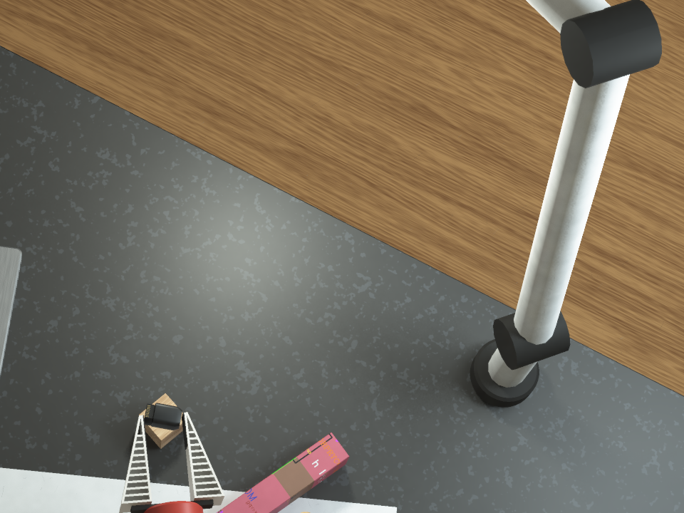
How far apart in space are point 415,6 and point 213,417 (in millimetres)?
1436

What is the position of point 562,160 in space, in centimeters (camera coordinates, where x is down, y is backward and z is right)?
(-9.9, -174.0, 22.7)

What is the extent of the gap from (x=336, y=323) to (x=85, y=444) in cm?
36.5

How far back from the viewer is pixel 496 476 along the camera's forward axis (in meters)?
2.199

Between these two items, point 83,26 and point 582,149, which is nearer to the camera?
point 582,149

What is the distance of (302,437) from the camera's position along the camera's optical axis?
2.187 metres

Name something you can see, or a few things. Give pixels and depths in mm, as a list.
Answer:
- plug (163, 416): 1930 mm

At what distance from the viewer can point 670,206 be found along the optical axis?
3.303 metres

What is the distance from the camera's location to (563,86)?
11.050 feet

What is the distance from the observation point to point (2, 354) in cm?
216.7

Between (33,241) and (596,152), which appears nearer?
(596,152)

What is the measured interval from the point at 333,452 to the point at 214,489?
10.82 inches

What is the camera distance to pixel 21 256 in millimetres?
2217

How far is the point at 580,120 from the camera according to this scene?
5.483 ft

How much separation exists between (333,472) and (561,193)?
57.3cm

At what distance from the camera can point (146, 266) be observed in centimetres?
224.4

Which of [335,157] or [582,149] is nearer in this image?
[582,149]

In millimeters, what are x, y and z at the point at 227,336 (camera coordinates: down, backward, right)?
(105, -2223, -150)
